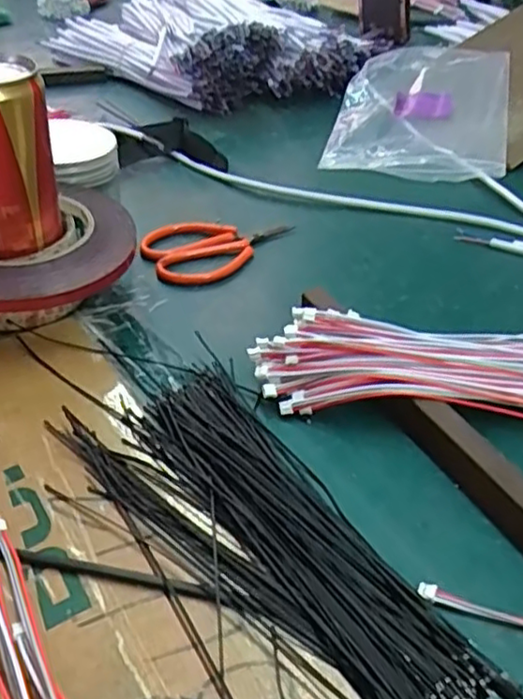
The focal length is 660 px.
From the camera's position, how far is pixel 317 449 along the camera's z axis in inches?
13.50

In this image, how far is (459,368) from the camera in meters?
0.36

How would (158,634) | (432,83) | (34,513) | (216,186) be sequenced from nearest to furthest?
(158,634) → (34,513) → (216,186) → (432,83)

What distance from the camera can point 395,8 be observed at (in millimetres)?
908

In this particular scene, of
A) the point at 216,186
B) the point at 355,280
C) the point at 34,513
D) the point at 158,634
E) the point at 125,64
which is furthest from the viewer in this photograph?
the point at 125,64

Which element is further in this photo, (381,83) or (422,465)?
(381,83)

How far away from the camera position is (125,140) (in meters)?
0.61

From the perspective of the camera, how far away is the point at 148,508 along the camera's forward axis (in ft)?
0.99

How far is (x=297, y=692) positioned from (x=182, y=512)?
9.3cm

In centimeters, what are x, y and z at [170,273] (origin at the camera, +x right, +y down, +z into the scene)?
(-6.4, -5.3, 46.6)

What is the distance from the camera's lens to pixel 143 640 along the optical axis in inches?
10.08

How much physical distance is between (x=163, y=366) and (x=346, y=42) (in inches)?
21.97

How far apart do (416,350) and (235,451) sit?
0.12 meters

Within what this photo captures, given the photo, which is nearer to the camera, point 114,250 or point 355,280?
point 114,250

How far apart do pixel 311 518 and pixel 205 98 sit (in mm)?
571

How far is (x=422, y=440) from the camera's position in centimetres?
33.4

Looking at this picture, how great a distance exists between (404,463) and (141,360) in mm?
165

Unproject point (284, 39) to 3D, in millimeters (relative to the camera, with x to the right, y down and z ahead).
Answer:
(26, -353, 756)

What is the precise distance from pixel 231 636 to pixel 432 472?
0.13 metres

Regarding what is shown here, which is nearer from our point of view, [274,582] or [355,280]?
[274,582]

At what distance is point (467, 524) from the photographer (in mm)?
303

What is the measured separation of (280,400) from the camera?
0.36m

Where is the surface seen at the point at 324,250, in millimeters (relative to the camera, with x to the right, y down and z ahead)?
(49, -75, 505)
